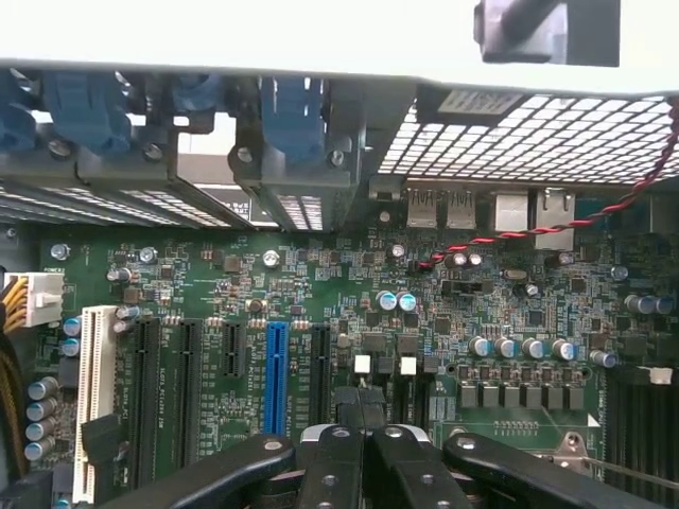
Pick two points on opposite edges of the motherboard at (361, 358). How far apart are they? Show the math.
True size ~ 30.4 cm
Opposite edges: (37, 357), (664, 359)
Size in the image = sqrt((664 - 37)**2 + (359 - 357)**2) = 627 px
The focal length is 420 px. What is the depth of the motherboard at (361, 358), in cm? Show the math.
Depth = focal length * true size / size in the image = 420 * 30.4 / 627 = 20.4 cm
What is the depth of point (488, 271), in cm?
20.4
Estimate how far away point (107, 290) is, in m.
0.199
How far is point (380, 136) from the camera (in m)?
0.121
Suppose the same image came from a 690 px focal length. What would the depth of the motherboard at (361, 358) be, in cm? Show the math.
Depth = focal length * true size / size in the image = 690 * 30.4 / 627 = 33.5 cm
